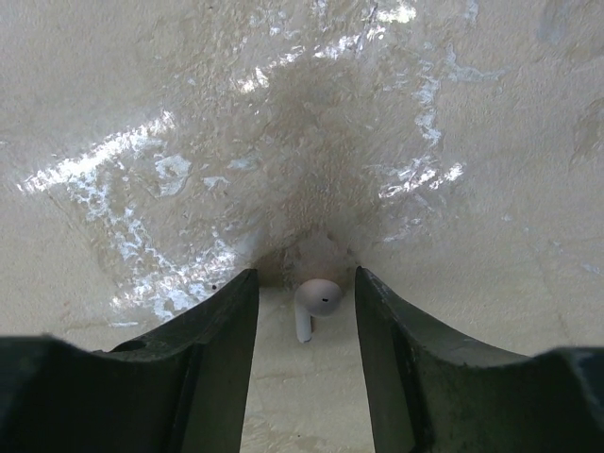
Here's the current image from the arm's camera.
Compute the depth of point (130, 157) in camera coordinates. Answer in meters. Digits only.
0.135
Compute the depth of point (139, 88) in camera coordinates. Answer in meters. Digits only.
0.127
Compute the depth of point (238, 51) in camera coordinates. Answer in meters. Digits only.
0.123
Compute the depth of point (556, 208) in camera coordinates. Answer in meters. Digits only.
0.141
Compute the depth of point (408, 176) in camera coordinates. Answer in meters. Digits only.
0.137
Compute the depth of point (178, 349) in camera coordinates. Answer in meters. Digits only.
0.068
